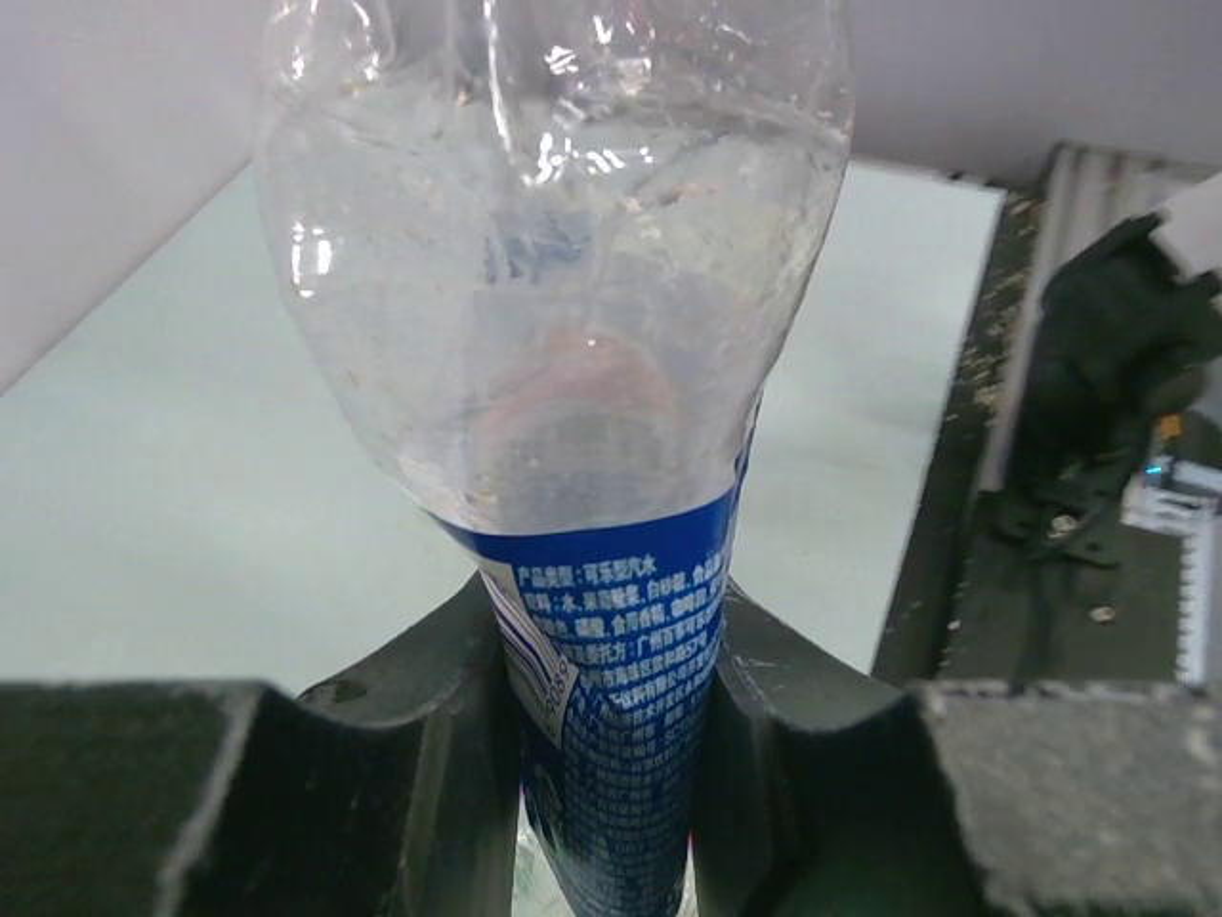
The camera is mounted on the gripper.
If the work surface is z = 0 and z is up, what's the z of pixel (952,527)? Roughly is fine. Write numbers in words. Zero centimetres.
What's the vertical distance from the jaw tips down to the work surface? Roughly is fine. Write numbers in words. Thirty centimetres.
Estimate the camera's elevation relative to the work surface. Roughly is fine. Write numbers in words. Forty-four centimetres.
